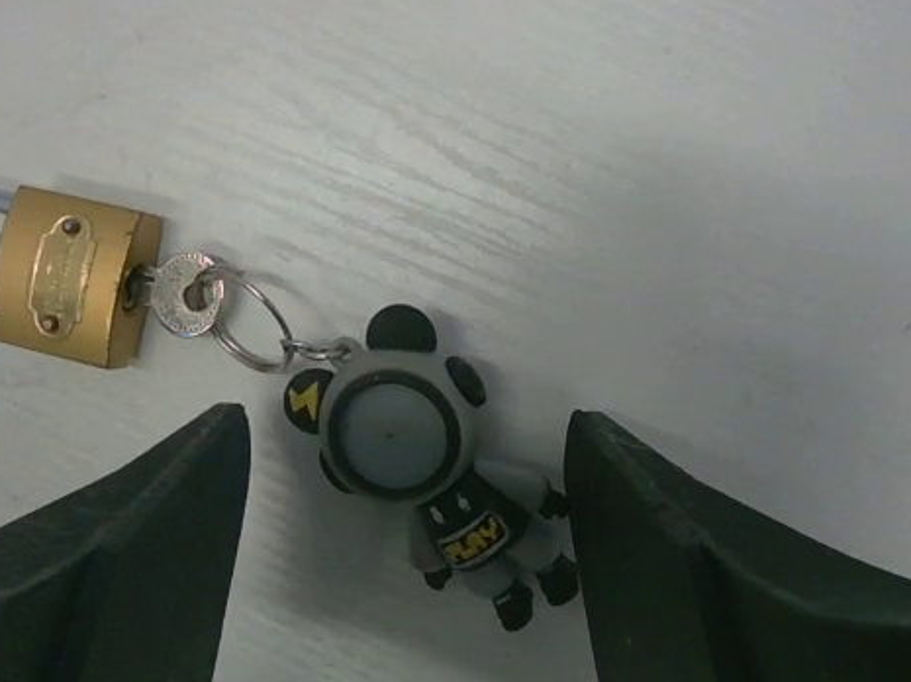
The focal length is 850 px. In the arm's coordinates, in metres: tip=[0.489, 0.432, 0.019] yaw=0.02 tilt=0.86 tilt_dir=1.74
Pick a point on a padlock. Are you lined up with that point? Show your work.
Padlock: pixel (61, 302)
Going straight down, the gripper lands at: (403, 424)
Offset right in the picture ≈ -0.062 m
Offset up in the picture ≈ 0.021 m
Picture right, in the arm's axes = (cos(yaw), sin(yaw)) = (cos(0.02), sin(0.02)) = (1.000, 0.020)
Picture up, in the arm's axes = (-sin(yaw), cos(yaw)) = (-0.020, 1.000)
Move = offset right × picture right + offset up × picture up = -0.062 × (1.000, 0.020) + 0.021 × (-0.020, 1.000) = (-0.062, 0.020) m
Goal = tip + move = (0.489, 0.432) + (-0.062, 0.020) = (0.427, 0.452) m
Distance to move = √((-0.062)² + 0.020²) = 0.065 m
Lined up (within 0.02 m)? 0.065 ≥ 0.02, so no
